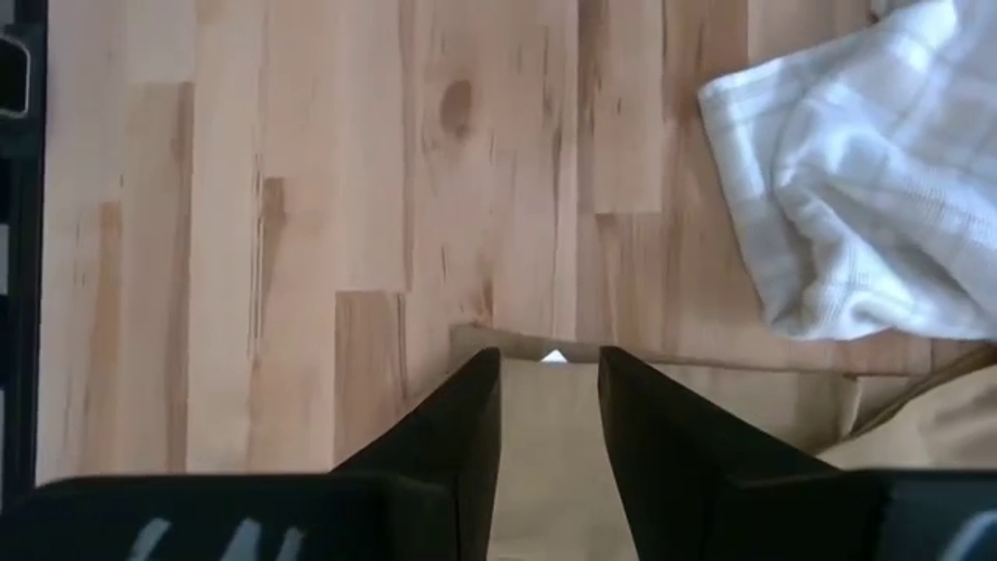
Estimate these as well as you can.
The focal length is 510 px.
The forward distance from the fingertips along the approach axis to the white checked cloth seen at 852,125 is 15.0 centimeters.
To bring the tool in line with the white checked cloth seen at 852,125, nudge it right.
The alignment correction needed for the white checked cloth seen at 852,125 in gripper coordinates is 15.1 centimeters right and 4.2 centimeters up.
